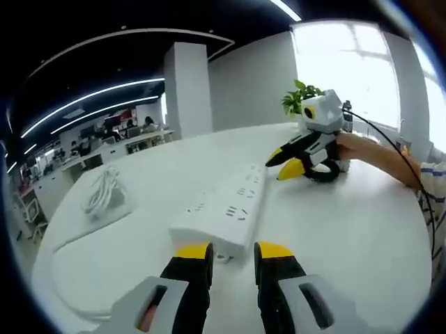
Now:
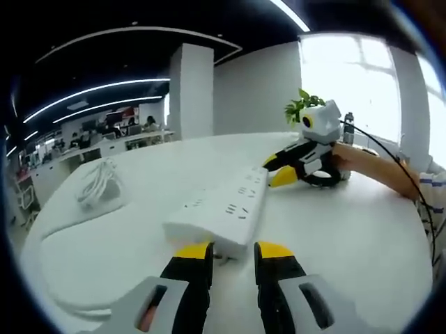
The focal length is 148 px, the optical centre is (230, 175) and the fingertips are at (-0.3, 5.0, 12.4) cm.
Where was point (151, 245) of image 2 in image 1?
[157, 252]
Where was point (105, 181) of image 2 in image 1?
[110, 190]
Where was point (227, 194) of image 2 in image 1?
[227, 196]
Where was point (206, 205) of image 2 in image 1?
[208, 209]
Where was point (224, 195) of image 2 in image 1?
[224, 197]
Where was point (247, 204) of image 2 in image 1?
[247, 205]
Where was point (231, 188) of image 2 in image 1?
[231, 189]
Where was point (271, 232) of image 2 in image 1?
[271, 231]
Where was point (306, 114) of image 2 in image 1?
[307, 105]
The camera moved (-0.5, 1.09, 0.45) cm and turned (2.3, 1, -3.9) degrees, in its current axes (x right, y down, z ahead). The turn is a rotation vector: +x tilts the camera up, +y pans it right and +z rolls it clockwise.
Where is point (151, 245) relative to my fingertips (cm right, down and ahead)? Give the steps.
Match in image 1: (157, 252)
Lens distortion: large, but it mostly cancels out here
Corrected for the turn = (157, 252) rotated by (-2.3, -1, 3.9) degrees = (147, 255)
Parallax in y = 255 - 245 = 10 px
Pixels from centre = 255 - 175 = 80 px
Depth = (focal length * move down - pixels from centre * move ahead) / parallax = (148 * 1.09 - 80 * 0.45) / 10 = (161.32 - 36) / 10 = 125.32 / 10 = 12.5 cm
Right of the camera ~ -8.2 cm
Down from the camera ~ 7.3 cm
Offset = (right, down, depth) - fingertips = (-8.2, 7.3, 12.5) - (-0.3, 5.0, 12.4) = (-7.9, 2.3, 0.1) cm
Between the fingers? no
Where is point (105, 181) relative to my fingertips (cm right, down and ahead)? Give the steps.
Match in image 1: (110, 190)
Lens distortion: too large to triangulate
Estimated depth ~ 21.0 cm
Right of the camera ~ -24.1 cm
Down from the camera ~ 1.1 cm
Offset = (right, down, depth) - fingertips = (-24.1, 1.1, 21.0) - (-0.3, 5.0, 12.4) = (-23.8, -3.9, 8.6) cm
Between the fingers? no
